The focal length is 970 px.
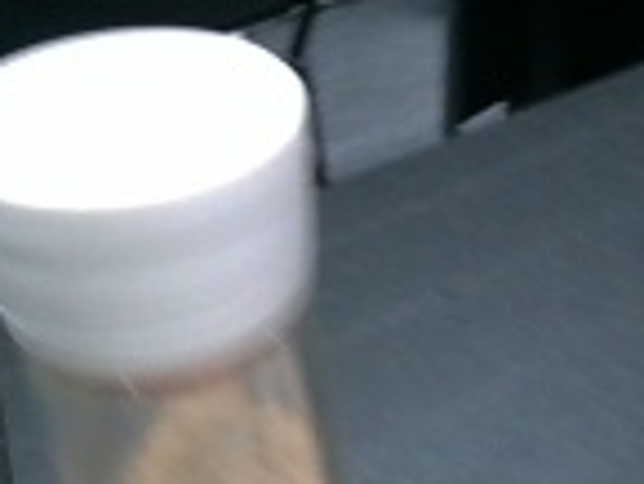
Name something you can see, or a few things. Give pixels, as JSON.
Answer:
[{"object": "white-lidded jar", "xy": [166, 384]}]

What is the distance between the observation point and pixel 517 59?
1.739 m

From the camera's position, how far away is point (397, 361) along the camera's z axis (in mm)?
617

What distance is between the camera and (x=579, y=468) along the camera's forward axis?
1.736ft

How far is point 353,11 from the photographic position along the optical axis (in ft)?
10.433

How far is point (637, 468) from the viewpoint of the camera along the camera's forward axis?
20.73 inches

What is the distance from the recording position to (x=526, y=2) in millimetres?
1683

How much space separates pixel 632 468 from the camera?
0.527m
